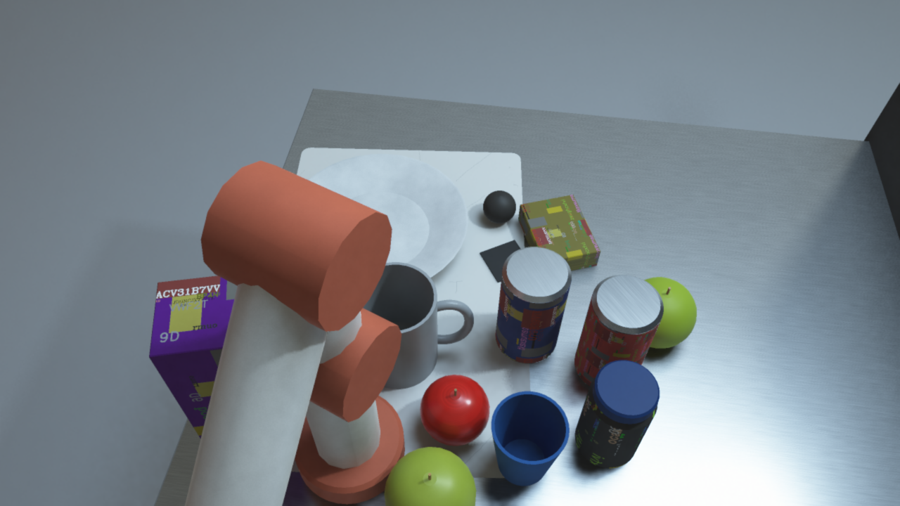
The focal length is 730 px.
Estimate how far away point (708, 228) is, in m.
0.89
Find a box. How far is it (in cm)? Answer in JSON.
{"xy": [560, 230], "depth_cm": 84.6}
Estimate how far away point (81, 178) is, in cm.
181.7
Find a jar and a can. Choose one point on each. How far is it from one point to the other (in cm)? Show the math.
Jar: at (616, 413), depth ≈ 61.8 cm
Can: at (531, 303), depth ≈ 67.9 cm
Offset in the image plane ≈ 10.9 cm
Depth offset = 67.9 − 61.8 = 6.1 cm
Distance = √(offset in the image plane² + depth offset²) = √(10.9² + 6.1²) = 12.5 cm
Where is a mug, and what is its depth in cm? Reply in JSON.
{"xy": [406, 309], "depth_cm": 77.6}
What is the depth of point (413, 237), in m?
0.87
